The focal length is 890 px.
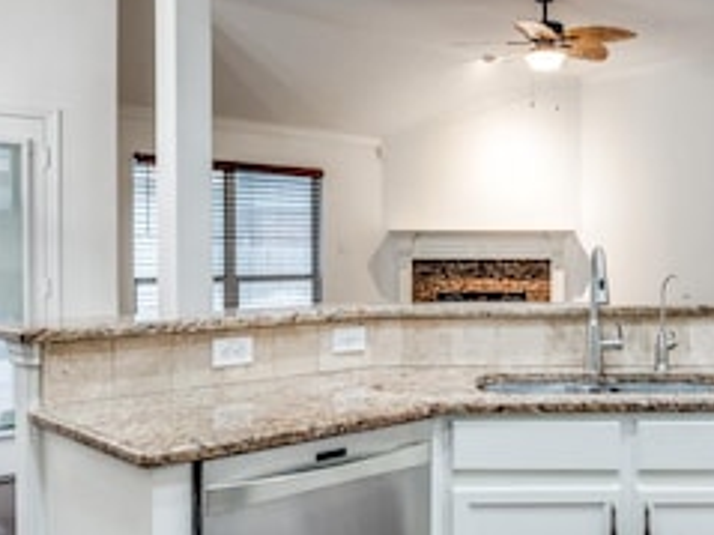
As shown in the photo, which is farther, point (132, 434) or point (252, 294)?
point (252, 294)

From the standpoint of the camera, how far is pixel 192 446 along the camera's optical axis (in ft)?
5.75

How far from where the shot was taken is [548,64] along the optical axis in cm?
541

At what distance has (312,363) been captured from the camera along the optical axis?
2.66 m

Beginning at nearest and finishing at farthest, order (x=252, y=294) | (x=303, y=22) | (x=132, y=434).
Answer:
(x=132, y=434) < (x=303, y=22) < (x=252, y=294)

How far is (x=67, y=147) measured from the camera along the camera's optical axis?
516cm

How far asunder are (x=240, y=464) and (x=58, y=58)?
3909mm

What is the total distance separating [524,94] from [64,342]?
6510mm

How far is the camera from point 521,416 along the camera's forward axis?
214 centimetres

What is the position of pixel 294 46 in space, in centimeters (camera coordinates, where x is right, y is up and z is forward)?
(-42, 163, 669)

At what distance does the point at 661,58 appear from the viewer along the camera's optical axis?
730cm

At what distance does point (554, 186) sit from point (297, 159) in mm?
2337

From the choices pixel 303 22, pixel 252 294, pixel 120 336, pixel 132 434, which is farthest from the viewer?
pixel 252 294

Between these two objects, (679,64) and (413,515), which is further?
(679,64)

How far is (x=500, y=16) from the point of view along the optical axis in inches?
245

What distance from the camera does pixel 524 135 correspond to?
8.07 meters

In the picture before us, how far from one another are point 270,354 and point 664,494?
1.15m

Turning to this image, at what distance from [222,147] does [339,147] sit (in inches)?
44.3

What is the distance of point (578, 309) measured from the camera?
2.71 m

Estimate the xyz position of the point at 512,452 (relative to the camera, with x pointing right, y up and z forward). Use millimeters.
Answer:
(388, -454, 2140)

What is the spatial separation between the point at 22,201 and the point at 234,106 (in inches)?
104

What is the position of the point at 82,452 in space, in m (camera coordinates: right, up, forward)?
(-0.57, -0.39, 1.99)
